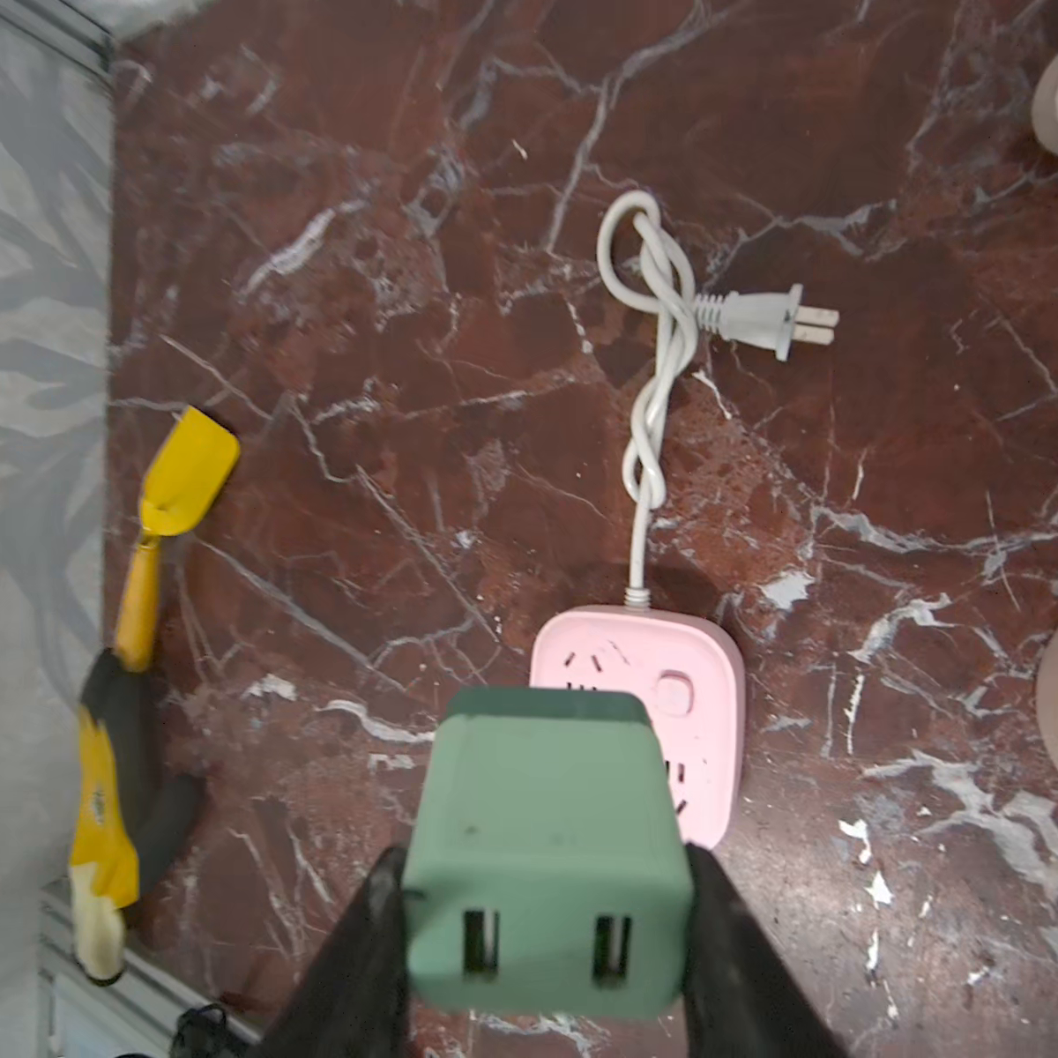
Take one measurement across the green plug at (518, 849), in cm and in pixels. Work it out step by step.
Actual span: about 3.8 cm
Endpoints: (410, 844), (686, 859)
Span in the image = sqrt((686 - 410)^2 + (859 - 844)^2) = 276 px
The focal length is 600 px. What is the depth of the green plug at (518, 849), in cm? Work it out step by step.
Distance = focal length * actual span / span in the image = 600 * 3.8 / 276 = 8.3 cm
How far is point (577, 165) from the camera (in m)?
0.31
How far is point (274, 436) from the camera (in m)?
0.42
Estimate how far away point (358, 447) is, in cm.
38.3
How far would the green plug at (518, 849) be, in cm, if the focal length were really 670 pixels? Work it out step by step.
Distance = focal length * actual span / span in the image = 670 * 3.8 / 276 = 9.2 cm
